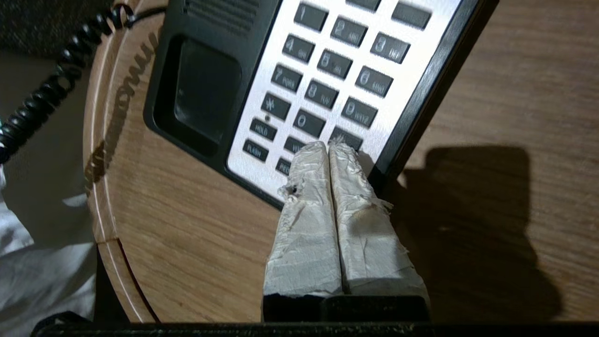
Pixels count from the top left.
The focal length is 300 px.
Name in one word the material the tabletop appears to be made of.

Wood

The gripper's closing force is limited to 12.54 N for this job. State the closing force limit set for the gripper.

The closing force limit is 12.54 N.

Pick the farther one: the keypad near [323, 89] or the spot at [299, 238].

keypad near [323, 89]

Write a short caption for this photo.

Wrapped gripper fingers over a desk phone

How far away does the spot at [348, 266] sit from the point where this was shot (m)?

0.075

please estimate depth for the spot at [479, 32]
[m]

0.143

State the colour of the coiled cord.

Black

